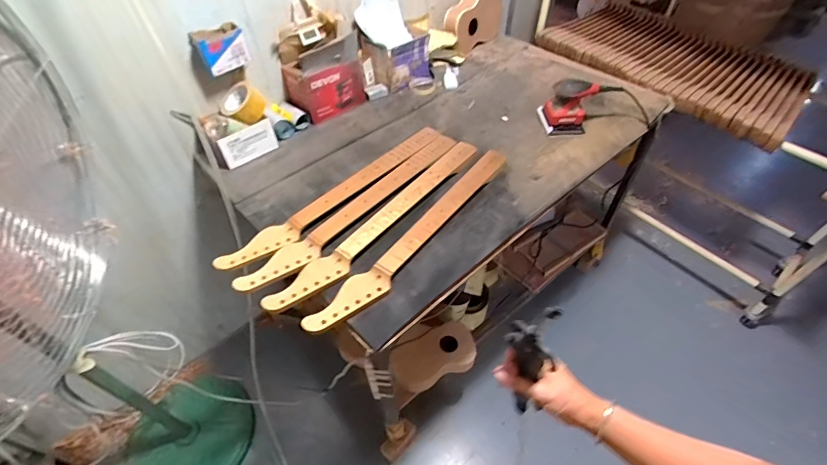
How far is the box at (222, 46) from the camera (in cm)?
97.4
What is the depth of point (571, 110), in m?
1.055
